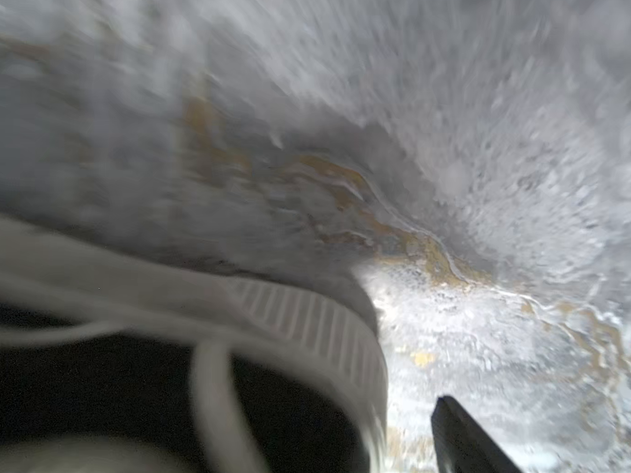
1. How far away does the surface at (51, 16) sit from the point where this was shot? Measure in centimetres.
11.0 cm
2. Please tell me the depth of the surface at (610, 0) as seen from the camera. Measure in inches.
3.8 in
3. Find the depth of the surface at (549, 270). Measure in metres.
0.121 m
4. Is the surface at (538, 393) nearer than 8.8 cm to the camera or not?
No
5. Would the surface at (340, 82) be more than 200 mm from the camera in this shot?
No
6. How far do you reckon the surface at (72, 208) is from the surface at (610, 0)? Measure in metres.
0.204 m
